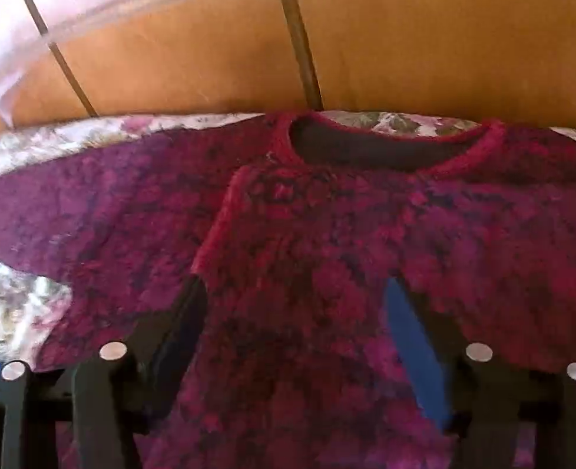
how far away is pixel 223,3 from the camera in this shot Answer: about 29.0 cm
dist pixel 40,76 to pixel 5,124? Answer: about 33.3 cm
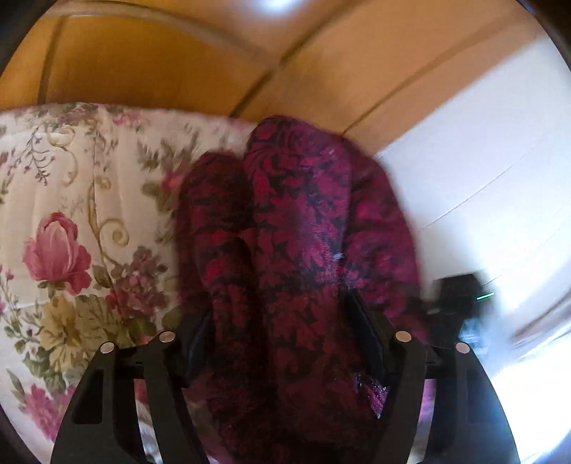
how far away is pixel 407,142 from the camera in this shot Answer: about 83.5 cm
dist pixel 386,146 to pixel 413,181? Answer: about 20.1 cm
